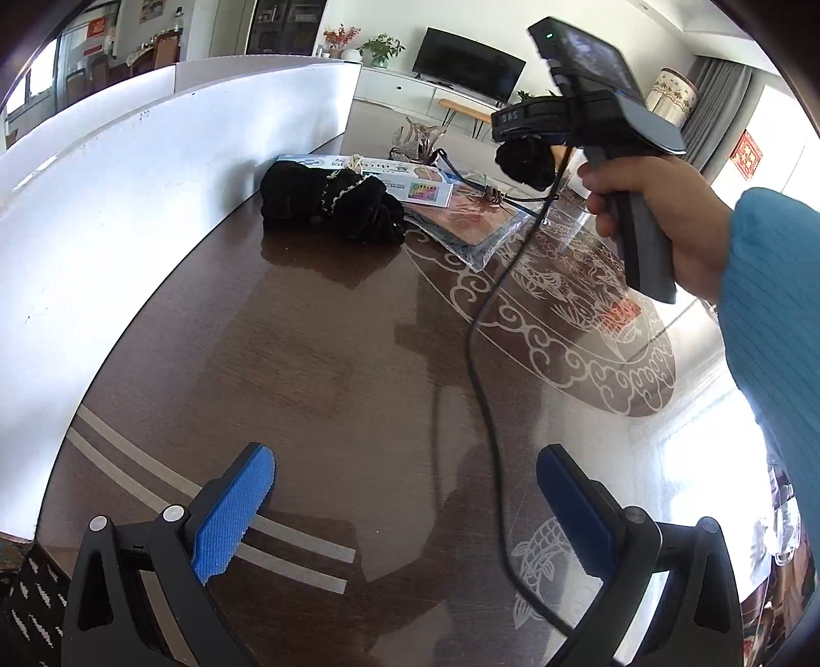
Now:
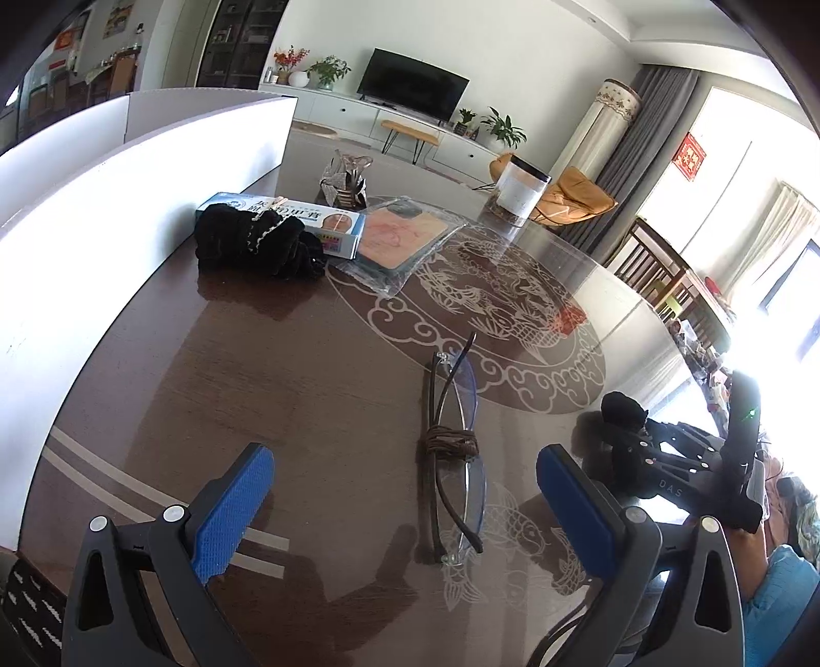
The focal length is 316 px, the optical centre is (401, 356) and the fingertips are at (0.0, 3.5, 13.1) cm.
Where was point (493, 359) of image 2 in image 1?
[577, 352]
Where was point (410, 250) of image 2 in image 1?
[490, 227]
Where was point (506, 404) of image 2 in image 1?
[589, 402]
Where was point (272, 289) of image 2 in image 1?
[345, 257]
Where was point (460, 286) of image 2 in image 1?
[541, 269]
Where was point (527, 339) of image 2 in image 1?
[606, 333]
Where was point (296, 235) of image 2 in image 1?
[378, 196]
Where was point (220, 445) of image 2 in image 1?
[273, 435]
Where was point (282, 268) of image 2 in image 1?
[361, 231]
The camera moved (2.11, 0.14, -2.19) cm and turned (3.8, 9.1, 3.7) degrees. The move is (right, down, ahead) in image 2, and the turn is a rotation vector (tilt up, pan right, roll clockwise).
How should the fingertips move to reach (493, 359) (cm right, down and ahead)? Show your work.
Match in image 1: (577, 352)
Lens distortion: too large to triangulate
Estimated depth ≈ 25.1 cm
Right of the camera ≈ 7.5 cm
Down from the camera ≈ 0.3 cm
Offset = (right, down, depth) − fingertips = (7.5, 0.3, 25.1) − (0.0, 3.5, 13.1) = (7.5, -3.2, 12.0) cm
Between the fingers? no
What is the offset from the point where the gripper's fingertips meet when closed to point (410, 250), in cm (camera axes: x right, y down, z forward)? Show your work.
Match in image 1: (490, 227)
Lens distortion: too large to triangulate
Estimated depth ≈ 28.9 cm
Right of the camera ≈ 0.8 cm
Down from the camera ≈ -10.1 cm
Offset = (right, down, depth) − fingertips = (0.8, -10.1, 28.9) − (0.0, 3.5, 13.1) = (0.8, -13.6, 15.8) cm
Between the fingers? no
